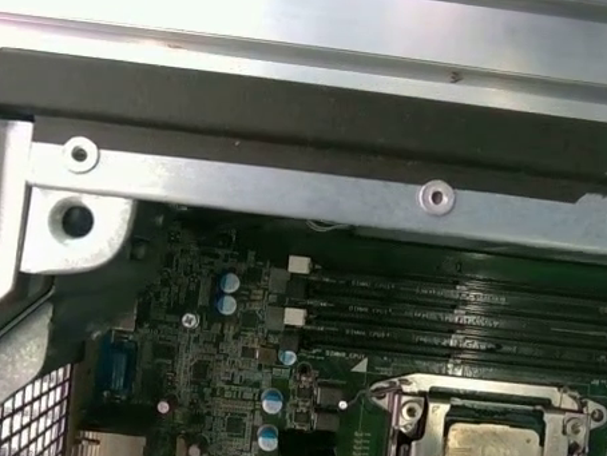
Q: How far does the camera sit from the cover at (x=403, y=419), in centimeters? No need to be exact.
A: About 22 cm.
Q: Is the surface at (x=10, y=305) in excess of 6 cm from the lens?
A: yes
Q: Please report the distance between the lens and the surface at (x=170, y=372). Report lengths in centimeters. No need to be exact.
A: Approximately 21 cm.
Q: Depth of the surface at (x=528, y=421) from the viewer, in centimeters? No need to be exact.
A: 22 cm or so.
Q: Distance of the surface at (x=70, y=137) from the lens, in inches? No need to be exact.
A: 3 in.
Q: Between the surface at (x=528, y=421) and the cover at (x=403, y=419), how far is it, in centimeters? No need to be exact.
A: My estimate is 5 cm.
